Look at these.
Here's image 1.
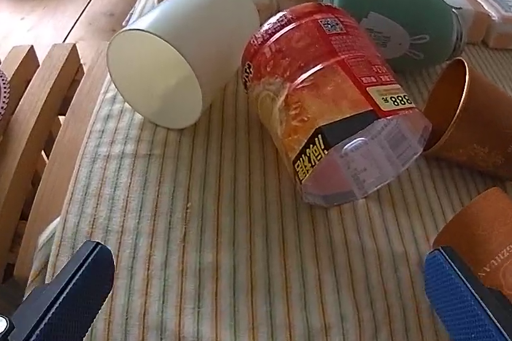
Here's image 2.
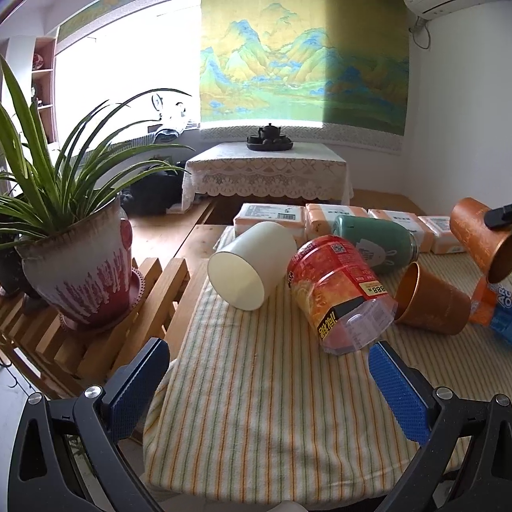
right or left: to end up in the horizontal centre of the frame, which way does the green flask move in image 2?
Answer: left
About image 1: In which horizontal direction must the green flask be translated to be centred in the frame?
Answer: left
